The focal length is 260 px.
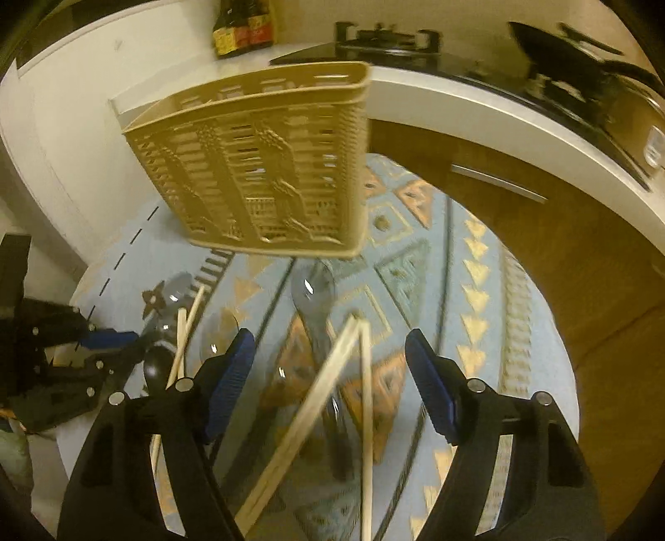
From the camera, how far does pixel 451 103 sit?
0.201m

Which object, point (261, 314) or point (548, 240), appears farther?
point (548, 240)

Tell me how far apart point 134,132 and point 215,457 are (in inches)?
9.60

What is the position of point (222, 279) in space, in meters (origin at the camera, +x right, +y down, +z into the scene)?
(-0.099, 0.007, 0.218)

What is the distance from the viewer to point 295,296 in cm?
20.4

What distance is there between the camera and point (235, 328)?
192mm

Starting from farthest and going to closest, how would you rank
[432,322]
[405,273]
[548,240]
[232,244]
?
1. [548,240]
2. [232,244]
3. [405,273]
4. [432,322]

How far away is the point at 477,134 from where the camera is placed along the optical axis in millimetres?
216

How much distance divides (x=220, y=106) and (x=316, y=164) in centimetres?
6.7

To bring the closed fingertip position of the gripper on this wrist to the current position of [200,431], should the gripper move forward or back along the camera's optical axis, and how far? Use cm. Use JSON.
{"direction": "back", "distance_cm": 7.1}

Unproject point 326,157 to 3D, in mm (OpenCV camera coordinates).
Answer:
(-3, -65, 137)

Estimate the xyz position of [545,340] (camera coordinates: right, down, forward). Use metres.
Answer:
(0.188, 0.061, 0.161)

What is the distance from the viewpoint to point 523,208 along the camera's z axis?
0.277 m

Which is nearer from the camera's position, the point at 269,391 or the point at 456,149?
the point at 269,391

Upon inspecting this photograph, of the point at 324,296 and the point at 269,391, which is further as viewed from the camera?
the point at 324,296

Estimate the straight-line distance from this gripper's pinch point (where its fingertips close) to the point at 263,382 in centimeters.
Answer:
7.7

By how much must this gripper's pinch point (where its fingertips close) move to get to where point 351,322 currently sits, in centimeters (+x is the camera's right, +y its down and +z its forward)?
(1.4, 0.2, 5.8)

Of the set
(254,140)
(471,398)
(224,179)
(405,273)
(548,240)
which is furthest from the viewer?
(548,240)

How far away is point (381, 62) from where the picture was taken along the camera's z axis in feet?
0.854

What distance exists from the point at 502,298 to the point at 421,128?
0.653 ft

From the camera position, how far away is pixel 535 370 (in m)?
0.149

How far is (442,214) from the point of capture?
239 mm

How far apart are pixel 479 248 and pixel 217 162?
0.231 m

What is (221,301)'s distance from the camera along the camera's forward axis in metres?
0.205

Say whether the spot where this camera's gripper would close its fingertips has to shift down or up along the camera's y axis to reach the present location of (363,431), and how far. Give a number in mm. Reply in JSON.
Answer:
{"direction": "down", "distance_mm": 70}

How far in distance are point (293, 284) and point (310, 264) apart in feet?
0.074

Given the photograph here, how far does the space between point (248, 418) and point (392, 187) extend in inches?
10.12
